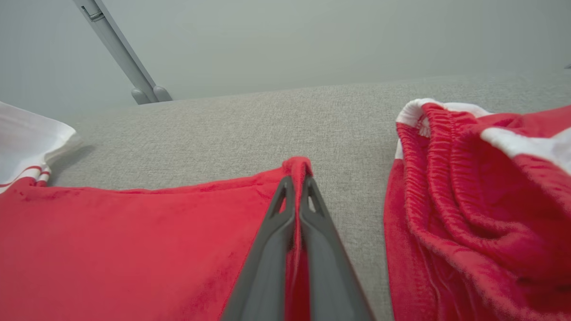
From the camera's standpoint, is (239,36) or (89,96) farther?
(89,96)

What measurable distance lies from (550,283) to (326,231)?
67mm

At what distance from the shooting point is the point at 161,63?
0.562 m

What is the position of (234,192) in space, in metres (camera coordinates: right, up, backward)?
(-0.033, -0.021, -0.155)

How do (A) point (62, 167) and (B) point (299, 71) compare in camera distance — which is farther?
(B) point (299, 71)

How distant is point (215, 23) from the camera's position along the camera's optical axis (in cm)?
46.5

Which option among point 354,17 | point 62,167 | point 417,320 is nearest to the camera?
point 417,320

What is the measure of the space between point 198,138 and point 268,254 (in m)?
0.176

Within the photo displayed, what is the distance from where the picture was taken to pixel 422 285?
0.312ft

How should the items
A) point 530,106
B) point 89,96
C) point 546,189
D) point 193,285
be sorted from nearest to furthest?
point 546,189 → point 193,285 → point 530,106 → point 89,96

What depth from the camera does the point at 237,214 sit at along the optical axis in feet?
0.454

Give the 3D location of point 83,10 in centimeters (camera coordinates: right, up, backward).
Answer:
(-42.3, 31.4, -47.7)

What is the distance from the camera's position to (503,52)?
15.11 inches

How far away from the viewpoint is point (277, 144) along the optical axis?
188 millimetres

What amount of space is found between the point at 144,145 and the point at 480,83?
311 mm

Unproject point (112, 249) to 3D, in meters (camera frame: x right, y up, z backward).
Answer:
(-0.105, -0.054, -0.141)

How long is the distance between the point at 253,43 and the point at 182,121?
305 mm

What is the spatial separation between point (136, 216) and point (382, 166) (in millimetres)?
164

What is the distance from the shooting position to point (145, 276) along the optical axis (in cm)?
12.5

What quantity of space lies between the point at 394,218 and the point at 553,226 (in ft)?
0.203

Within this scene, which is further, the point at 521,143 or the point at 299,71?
the point at 299,71

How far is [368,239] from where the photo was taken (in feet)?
0.396

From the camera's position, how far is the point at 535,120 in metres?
0.106
